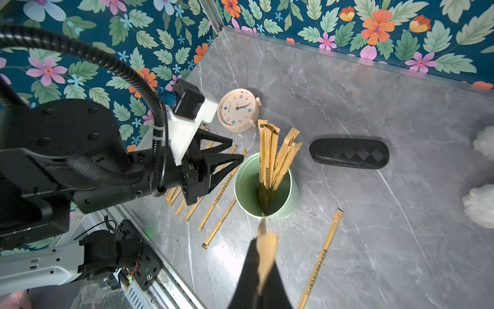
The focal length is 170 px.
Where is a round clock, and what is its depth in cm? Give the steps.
Position in the image: (239, 103)
Endpoints: (233, 132), (244, 88)
Apparent size = sqrt((244 - 233)**2 + (132 - 88)**2) = 45 px
True size ~ 13.4 cm
Distance = focal length * true size / apparent size = 170 * 13.4 / 45 = 50.6 cm
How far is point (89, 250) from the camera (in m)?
0.37
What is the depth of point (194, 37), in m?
0.71
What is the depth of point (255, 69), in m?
0.60
